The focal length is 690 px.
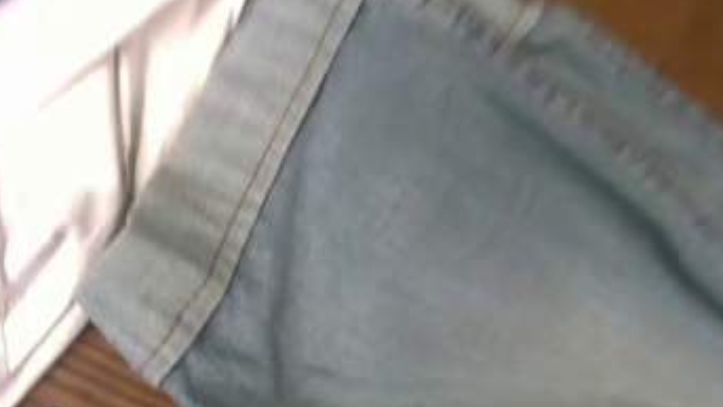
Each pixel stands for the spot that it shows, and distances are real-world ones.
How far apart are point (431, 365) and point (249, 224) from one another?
0.086 metres

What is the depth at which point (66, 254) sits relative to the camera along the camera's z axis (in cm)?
21.2

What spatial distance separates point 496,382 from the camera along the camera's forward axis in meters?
0.261

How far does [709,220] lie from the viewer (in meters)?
0.270

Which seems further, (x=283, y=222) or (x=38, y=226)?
(x=283, y=222)

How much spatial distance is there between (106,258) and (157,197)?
2.4 centimetres

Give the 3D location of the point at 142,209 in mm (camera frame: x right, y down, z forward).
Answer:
(-68, 2, 220)

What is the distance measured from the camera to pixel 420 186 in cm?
24.7

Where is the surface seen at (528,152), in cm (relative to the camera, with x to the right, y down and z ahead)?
(6.3, -1.9, 25.3)

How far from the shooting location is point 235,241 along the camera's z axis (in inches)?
9.19

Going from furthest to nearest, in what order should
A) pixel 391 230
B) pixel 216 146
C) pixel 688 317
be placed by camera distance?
pixel 688 317
pixel 391 230
pixel 216 146

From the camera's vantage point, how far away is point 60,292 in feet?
0.709

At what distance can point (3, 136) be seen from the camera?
0.203 m

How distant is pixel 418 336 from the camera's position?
25.3 cm

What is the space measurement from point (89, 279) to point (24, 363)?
1.37 inches

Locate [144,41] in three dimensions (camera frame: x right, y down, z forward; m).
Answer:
(-0.066, -0.049, 0.213)

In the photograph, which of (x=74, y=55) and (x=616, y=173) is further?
(x=616, y=173)

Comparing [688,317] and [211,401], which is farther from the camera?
[688,317]

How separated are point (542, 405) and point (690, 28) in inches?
6.34

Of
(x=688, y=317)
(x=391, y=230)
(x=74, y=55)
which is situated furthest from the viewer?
(x=688, y=317)

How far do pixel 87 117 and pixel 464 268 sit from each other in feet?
0.450

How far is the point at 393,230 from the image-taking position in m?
0.247

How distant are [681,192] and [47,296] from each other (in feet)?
0.765
